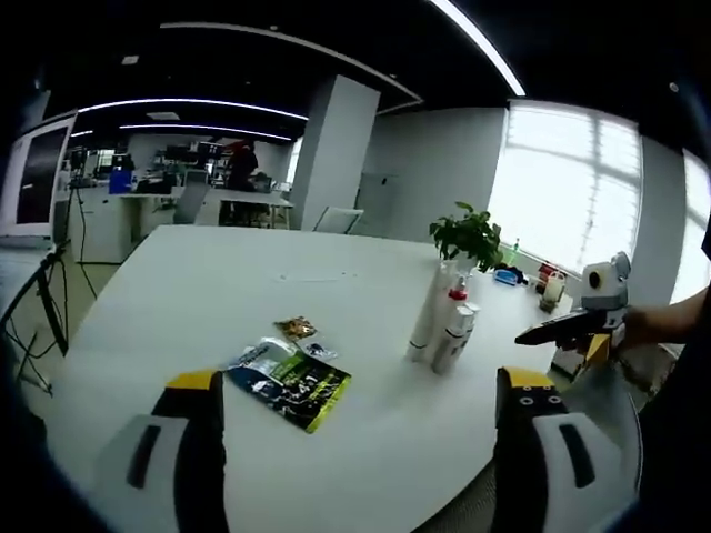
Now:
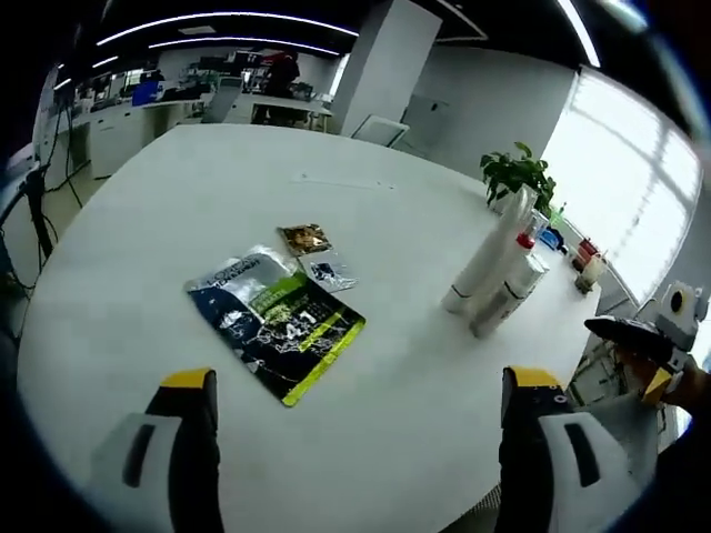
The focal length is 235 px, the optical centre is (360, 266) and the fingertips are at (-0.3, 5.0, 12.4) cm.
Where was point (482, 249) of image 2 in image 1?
[424, 309]
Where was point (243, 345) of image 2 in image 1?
[272, 401]
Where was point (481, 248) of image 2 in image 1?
[423, 309]
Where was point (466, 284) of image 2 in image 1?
[419, 338]
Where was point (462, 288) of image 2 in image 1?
[417, 341]
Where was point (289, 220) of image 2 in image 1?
[280, 315]
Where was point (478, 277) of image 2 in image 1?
[426, 330]
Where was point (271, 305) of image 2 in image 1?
[285, 374]
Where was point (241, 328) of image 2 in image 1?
[268, 390]
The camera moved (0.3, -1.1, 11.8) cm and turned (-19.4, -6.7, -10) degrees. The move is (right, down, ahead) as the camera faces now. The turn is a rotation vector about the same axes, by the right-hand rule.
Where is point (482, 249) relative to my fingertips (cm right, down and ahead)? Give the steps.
Same point in image 1: (424, 309)
Lens distortion: too large to triangulate
Depth by eye ≈ 24.1 cm
Right of the camera ≈ 13.9 cm
Down from the camera ≈ -1.9 cm
From the fingertips = (right, down, depth) - fingertips = (13.9, -1.9, 24.1) - (-0.3, 5.0, 12.4) = (14.2, -6.9, 11.7) cm
Between the fingers? no
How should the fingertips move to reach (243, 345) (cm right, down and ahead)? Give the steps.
Same point in image 1: (272, 401)
Lens distortion: too large to triangulate
Depth by eye ≈ 17.6 cm
Right of the camera ≈ -10.0 cm
Down from the camera ≈ 6.9 cm
From the fingertips = (right, down, depth) - fingertips = (-10.0, 6.9, 17.6) - (-0.3, 5.0, 12.4) = (-9.7, 1.9, 5.2) cm
Between the fingers? no
